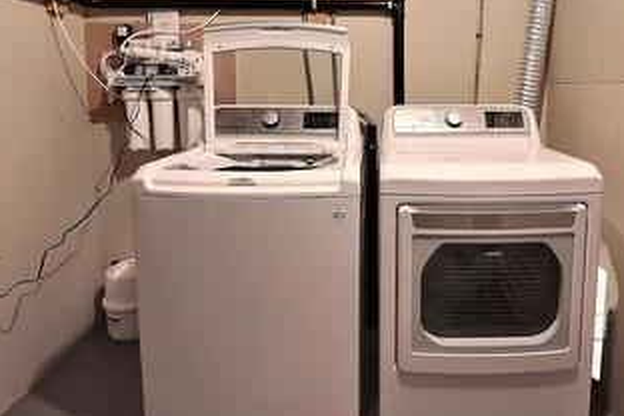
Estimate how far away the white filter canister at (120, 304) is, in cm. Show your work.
Endpoints: (117, 260), (120, 341)
True span ≈ 35.9 cm
Span in the image = sqrt((120 - 117)^2 + (341 - 260)^2) = 81 px
Focal length ≈ 490 px
Distance from the camera = focal length * true span / span in the image = 490 * 35.9 / 81 = 217.2 cm
